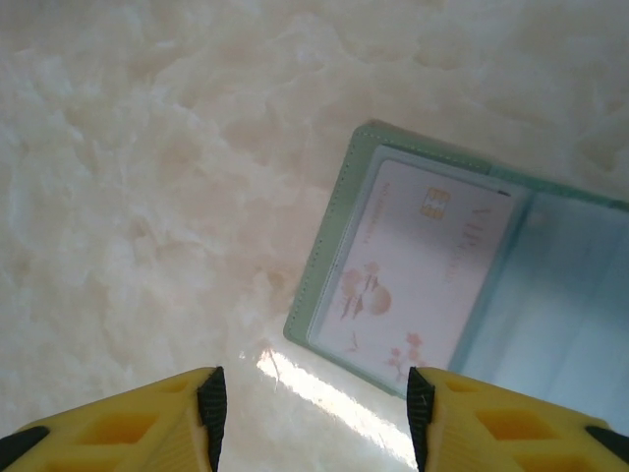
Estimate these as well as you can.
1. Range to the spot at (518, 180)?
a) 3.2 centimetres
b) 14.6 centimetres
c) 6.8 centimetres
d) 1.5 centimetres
b
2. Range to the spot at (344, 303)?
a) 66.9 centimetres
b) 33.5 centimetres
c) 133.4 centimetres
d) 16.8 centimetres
d
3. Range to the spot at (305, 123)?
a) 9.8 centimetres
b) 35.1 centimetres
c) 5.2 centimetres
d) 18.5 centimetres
d
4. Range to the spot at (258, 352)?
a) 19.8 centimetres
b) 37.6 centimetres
a
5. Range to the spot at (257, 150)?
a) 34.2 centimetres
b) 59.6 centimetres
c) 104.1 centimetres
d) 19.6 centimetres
d
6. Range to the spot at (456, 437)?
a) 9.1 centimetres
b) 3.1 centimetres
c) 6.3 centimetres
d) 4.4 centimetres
c
